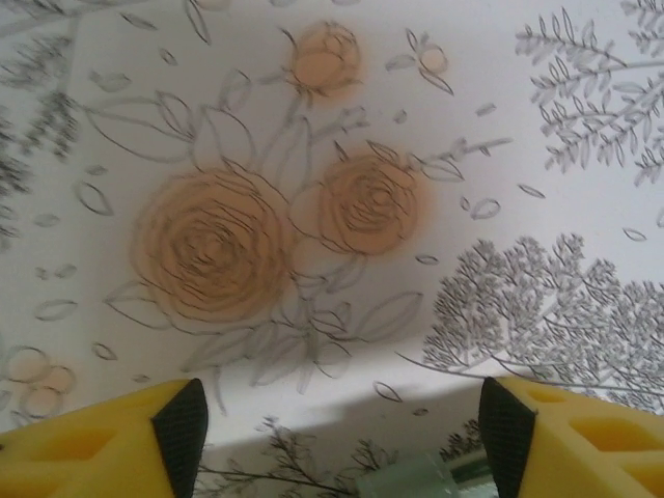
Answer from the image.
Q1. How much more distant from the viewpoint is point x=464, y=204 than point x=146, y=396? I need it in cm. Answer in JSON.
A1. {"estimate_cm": 2.9}

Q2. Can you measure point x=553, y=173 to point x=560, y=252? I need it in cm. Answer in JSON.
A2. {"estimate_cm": 2.3}

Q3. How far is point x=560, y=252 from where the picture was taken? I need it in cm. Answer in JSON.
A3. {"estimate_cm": 11.5}

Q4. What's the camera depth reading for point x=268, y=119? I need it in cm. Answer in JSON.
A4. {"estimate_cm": 10.3}

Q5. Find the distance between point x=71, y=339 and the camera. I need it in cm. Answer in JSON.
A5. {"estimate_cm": 9.6}

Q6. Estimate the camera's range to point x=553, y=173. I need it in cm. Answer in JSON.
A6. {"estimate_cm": 11.5}

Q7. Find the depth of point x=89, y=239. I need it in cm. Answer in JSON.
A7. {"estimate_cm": 9.7}

